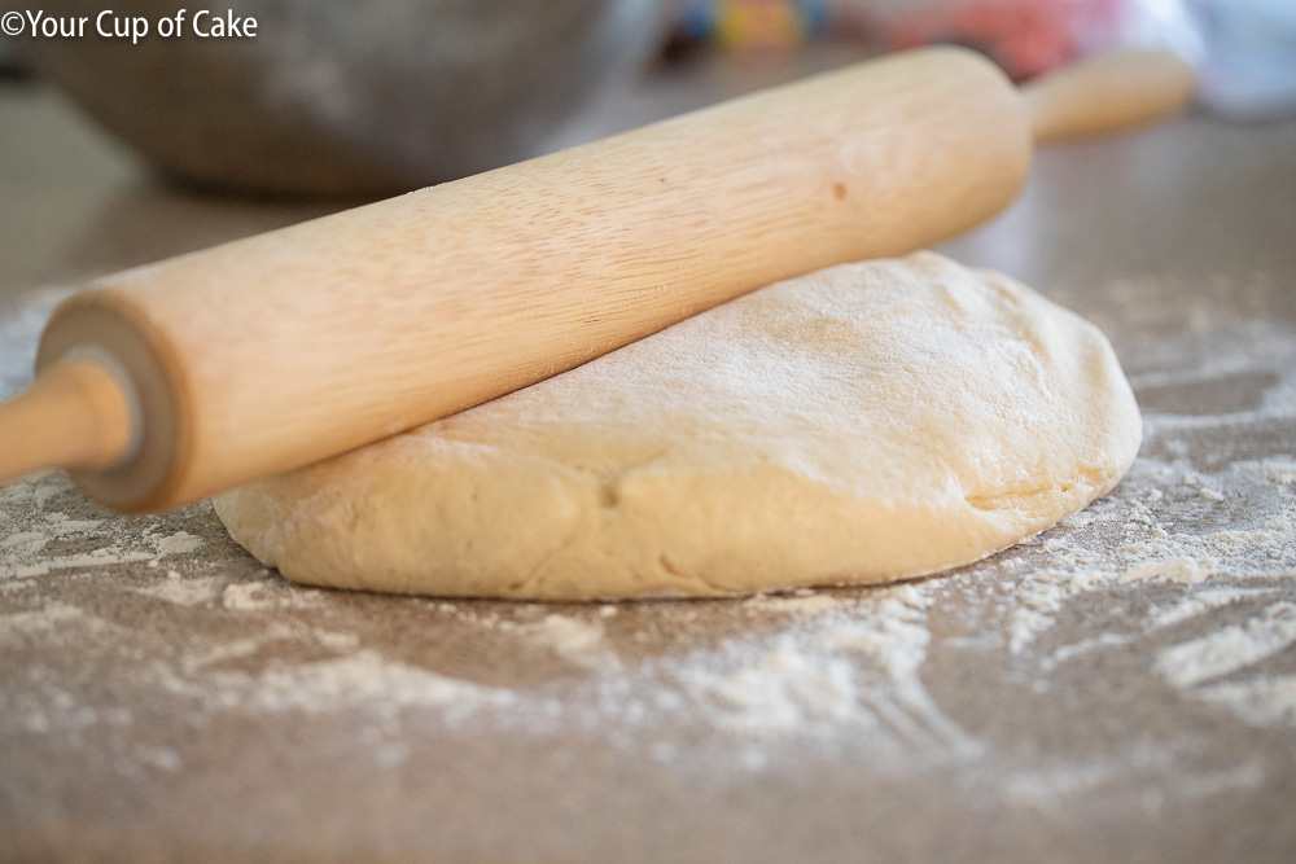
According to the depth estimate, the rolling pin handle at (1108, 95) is 60.0cm from the camera.
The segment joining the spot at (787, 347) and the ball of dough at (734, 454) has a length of 5.5cm.
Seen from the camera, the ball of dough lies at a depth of 40.1cm.
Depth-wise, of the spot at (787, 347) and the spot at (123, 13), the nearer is the spot at (787, 347).
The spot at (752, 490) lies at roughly 39.6cm from the camera.
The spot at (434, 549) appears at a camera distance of 39.9cm.
